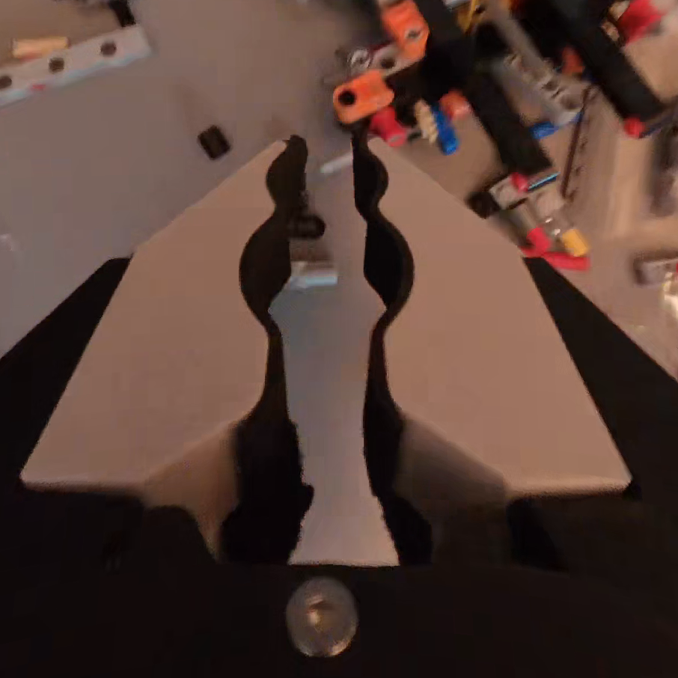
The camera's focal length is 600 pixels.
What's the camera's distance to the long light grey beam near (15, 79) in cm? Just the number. 16.2
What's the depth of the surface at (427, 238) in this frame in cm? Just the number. 9.8
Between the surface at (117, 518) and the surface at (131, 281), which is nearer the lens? surface at (117, 518)
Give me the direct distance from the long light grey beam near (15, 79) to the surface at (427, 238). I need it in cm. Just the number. 14.1
